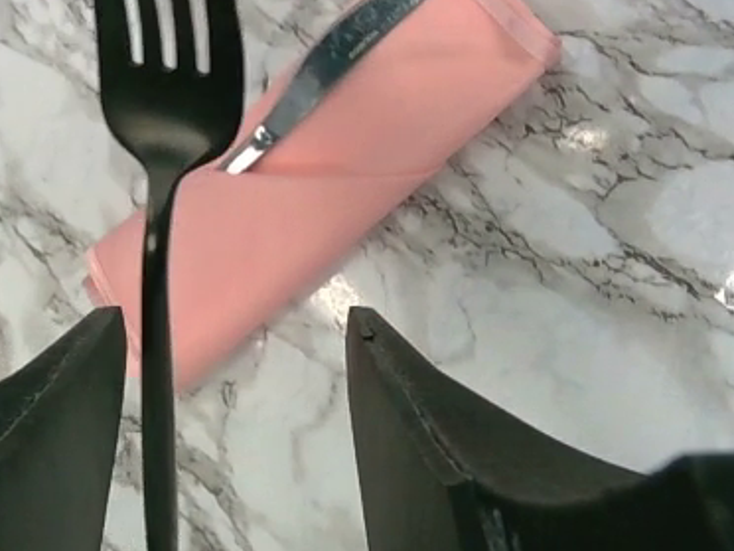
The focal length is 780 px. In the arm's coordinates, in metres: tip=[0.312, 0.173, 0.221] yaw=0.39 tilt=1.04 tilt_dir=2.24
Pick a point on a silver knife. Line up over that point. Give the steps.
Silver knife: at (393, 0)
Spot straight below the gripper: (461, 310)
Error right in the picture ≈ -0.020 m
Error up in the picture ≈ 0.135 m
Picture right, in the arm's axes = (cos(yaw), sin(yaw)) = (cos(0.39), sin(0.39)) = (0.925, 0.380)
Picture up, in the arm's axes = (-sin(yaw), cos(yaw)) = (-0.380, 0.925)
Move = error right × picture right + error up × picture up = -0.020 × (0.925, 0.380) + 0.135 × (-0.380, 0.925) = (-0.070, 0.117) m
New position = tip + move = (0.312, 0.173) + (-0.070, 0.117) = (0.242, 0.290) m
Length of the move = √((-0.070)² + 0.117²) = 0.136 m
Lined up already (within 0.02 m)? 0.136 ≥ 0.02, so no
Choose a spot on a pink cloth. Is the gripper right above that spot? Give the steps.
Pink cloth: at (263, 234)
Spot straight below the gripper: (461, 310)
Error right in the picture ≈ -0.086 m
Error up in the picture ≈ 0.036 m
Picture right, in the arm's axes = (cos(yaw), sin(yaw)) = (cos(0.39), sin(0.39)) = (0.925, 0.380)
Picture up, in the arm's axes = (-sin(yaw), cos(yaw)) = (-0.380, 0.925)
Move = error right × picture right + error up × picture up = -0.086 × (0.925, 0.380) + 0.036 × (-0.380, 0.925) = (-0.093, 0.001) m
New position = tip + move = (0.312, 0.173) + (-0.093, 0.001) = (0.219, 0.174) m
Length of the move = √((-0.093)² + 0.001²) = 0.093 m
Lined up (within 0.02 m)? 0.093 ≥ 0.02, so no
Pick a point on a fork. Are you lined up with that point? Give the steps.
Fork: at (174, 115)
Spot straight below the gripper: (461, 310)
Error right in the picture ≈ -0.001 m
Error up in the picture ≈ 0.037 m
Picture right, in the arm's axes = (cos(yaw), sin(yaw)) = (cos(0.39), sin(0.39)) = (0.925, 0.380)
Picture up, in the arm's axes = (-sin(yaw), cos(yaw)) = (-0.380, 0.925)
Move = error right × picture right + error up × picture up = -0.001 × (0.925, 0.380) + 0.037 × (-0.380, 0.925) = (-0.015, 0.034) m
New position = tip + move = (0.312, 0.173) + (-0.015, 0.034) = (0.297, 0.207) m
Length of the move = √((-0.015)² + 0.034²) = 0.037 m
Lined up (within 0.02 m)? 0.037 ≥ 0.02, so no
